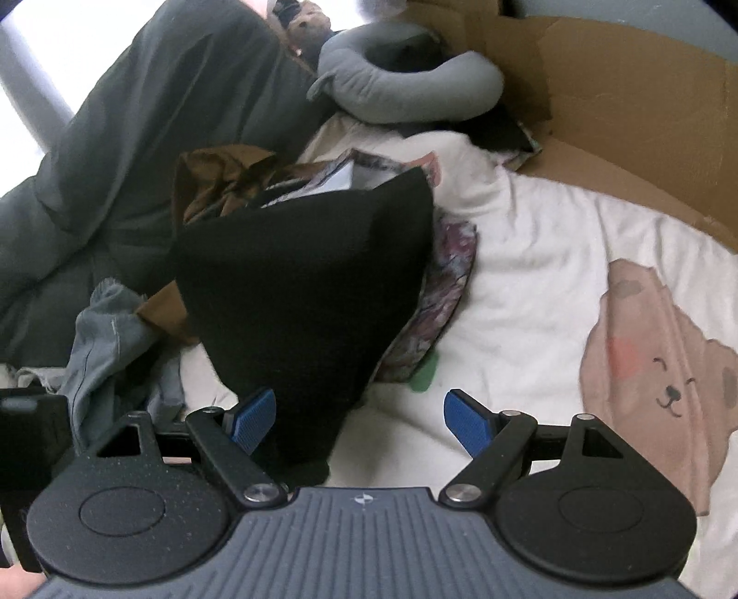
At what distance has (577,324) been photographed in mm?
260

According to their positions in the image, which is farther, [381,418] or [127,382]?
[127,382]

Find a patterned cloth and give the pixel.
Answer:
(443, 299)

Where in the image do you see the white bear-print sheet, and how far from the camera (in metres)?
(530, 285), 0.302 metres

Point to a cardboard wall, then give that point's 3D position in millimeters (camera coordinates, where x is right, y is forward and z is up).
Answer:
(622, 115), at (346, 309, 268)

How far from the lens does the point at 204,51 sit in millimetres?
375

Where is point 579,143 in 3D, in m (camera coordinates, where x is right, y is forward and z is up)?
(0.334, 0.418, 0.269)

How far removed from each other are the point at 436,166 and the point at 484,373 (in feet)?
0.847

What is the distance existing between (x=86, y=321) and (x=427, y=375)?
1.490ft

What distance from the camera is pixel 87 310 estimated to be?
1.219ft

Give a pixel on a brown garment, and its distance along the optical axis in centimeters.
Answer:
[216, 179], 45.4 centimeters

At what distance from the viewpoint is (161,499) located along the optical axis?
0.048m

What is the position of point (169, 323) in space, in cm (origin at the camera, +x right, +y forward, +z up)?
(-27.2, 41.5, -1.3)

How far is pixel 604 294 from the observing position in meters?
0.261

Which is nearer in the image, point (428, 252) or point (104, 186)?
point (428, 252)

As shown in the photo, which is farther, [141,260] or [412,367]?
[141,260]

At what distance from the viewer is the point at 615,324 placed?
0.243 metres

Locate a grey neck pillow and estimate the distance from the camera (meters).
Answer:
(406, 88), 0.394 meters

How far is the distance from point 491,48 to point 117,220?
2.226 feet

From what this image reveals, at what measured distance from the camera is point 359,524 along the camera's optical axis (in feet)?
0.163

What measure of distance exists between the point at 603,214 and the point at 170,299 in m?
0.563

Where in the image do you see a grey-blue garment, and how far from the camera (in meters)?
[106, 341], 0.357 meters

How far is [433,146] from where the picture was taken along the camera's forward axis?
1.303 ft
